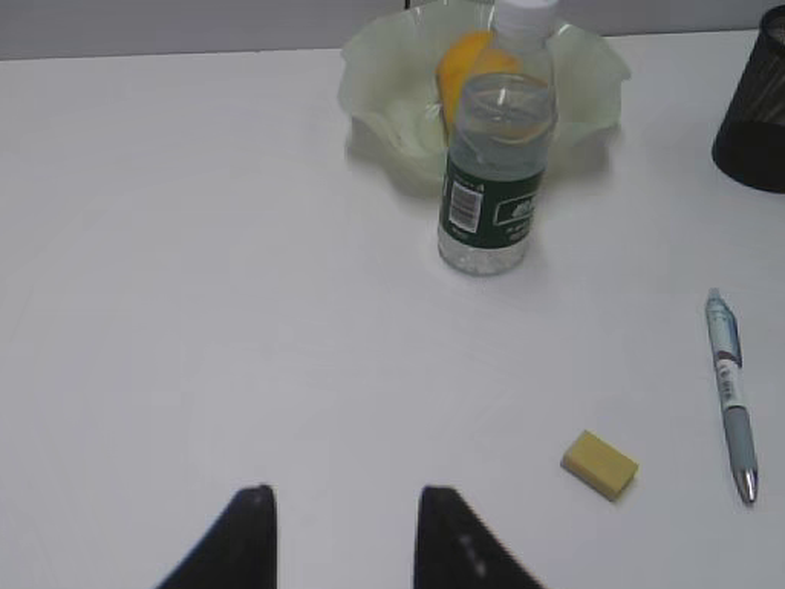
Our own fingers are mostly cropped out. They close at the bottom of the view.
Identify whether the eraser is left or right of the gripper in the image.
right

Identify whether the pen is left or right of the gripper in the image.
right

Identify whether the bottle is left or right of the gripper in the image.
right

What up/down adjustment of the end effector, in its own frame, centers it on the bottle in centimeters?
1.2 up

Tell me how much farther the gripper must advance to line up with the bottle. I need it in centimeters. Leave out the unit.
33.6

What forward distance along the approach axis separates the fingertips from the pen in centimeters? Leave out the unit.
27.6

